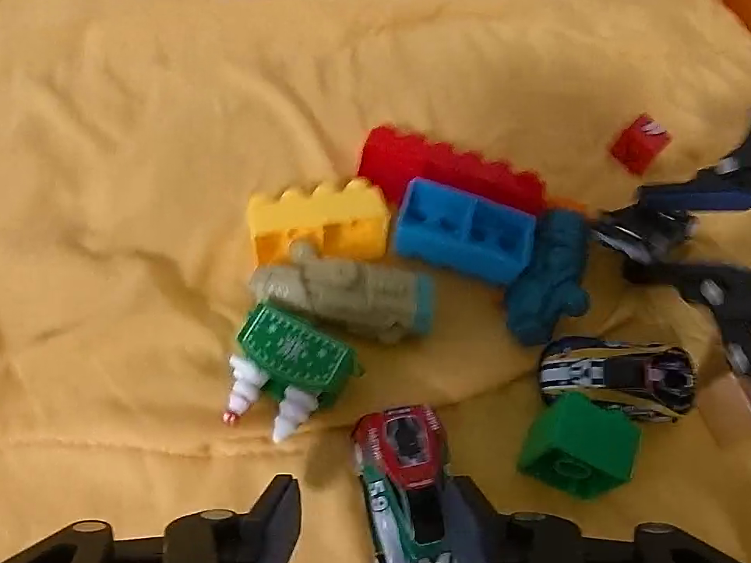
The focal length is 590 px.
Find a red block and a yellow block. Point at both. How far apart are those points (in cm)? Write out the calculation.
Red block: pixel (443, 172), depth ~ 21.3 cm
Yellow block: pixel (319, 219), depth ~ 19.9 cm
Offset across the image ~ 5.1 cm
Depth offset = 21.3 - 19.9 = 1.4 cm
Total distance = sqrt(offset across the image**2 + depth offset**2) = sqrt(5.1**2 + 1.4**2) = 5.3 cm
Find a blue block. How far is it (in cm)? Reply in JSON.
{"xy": [463, 226], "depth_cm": 20.9}
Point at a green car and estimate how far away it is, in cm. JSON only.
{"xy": [408, 503], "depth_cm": 16.2}
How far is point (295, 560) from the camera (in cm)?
17.7
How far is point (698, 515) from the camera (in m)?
0.199
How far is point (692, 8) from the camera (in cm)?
31.8
